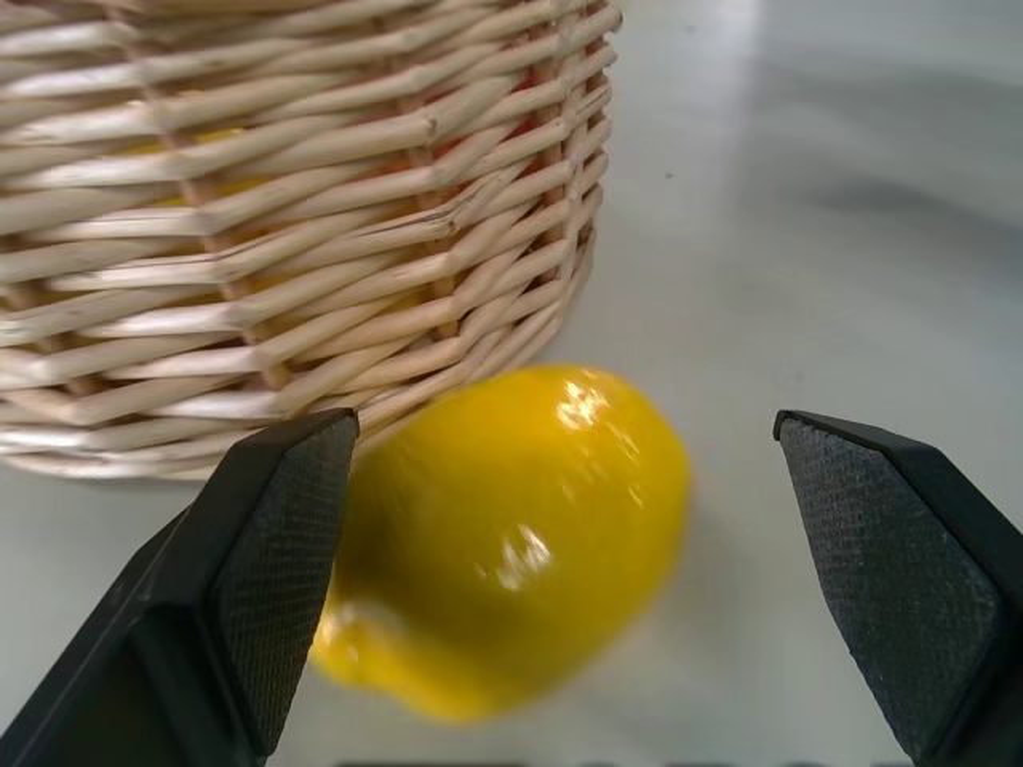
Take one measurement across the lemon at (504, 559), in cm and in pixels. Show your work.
Physical size ≈ 6.2 cm
Opposite edges: (468, 719), (548, 367)
Apparent size = √((548 − 468)² + (719 − 367)²) = 361 px
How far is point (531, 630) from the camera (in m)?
0.095
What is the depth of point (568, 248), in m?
0.152
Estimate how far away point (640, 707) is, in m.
0.107
